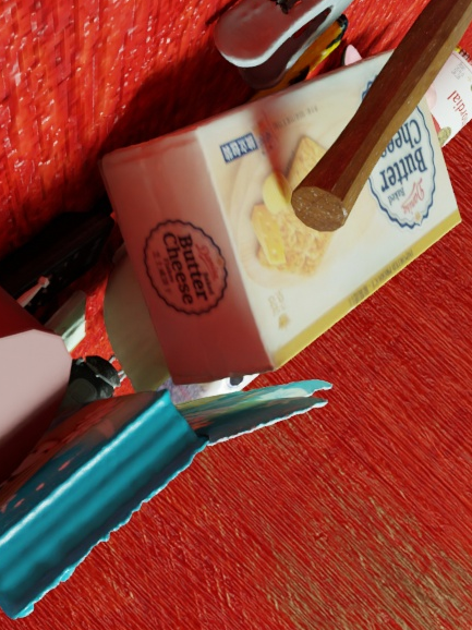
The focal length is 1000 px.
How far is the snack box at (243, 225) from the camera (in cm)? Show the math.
Edges: (135, 280), (446, 165)
True size ≈ 15.8 cm
Size in pixels = √((446 − 135)² + (280 − 165)²) = 332 px
Distance = focal length × true size ÷ size in pixels = 1000 × 15.8 ÷ 332 = 47.6 cm
